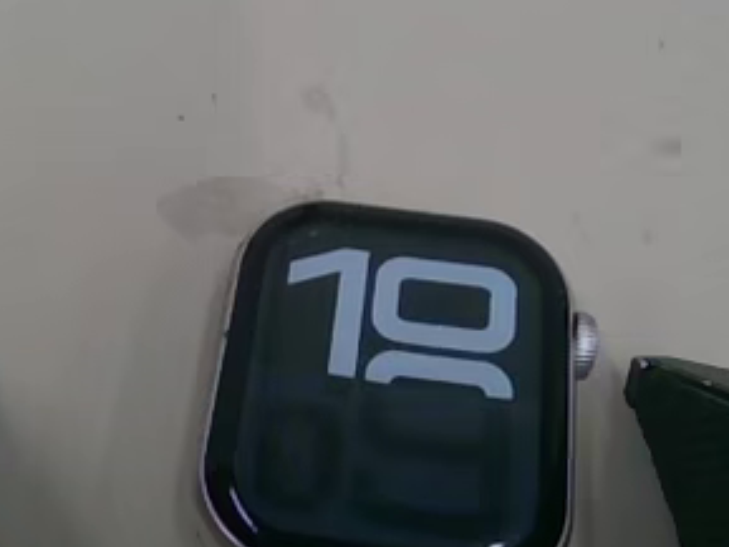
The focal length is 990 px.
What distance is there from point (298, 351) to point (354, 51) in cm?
4.5

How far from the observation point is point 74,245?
0.358 ft

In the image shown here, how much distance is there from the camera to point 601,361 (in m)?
0.110

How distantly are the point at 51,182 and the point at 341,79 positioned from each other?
1.49 inches

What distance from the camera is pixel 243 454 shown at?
95mm

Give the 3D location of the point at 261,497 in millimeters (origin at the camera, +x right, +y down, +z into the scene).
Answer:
(-10, 21, 93)

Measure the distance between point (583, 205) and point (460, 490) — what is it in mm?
40

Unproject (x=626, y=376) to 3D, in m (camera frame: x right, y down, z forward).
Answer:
(0.027, 0.011, 0.110)

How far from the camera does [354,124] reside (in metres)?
0.122

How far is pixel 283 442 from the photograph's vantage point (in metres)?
0.095

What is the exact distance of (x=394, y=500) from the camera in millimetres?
94

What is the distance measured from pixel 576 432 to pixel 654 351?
0.041 feet

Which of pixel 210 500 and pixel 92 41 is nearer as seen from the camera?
pixel 210 500

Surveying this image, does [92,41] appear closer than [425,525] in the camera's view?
No

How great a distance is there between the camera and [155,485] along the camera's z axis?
3.81 inches

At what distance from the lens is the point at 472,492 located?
0.095m

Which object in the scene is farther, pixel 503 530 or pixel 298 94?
pixel 298 94

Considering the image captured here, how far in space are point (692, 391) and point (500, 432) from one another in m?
0.017

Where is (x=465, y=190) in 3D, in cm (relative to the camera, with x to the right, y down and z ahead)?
(1.1, -0.9, 11.8)

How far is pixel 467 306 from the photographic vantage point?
104mm
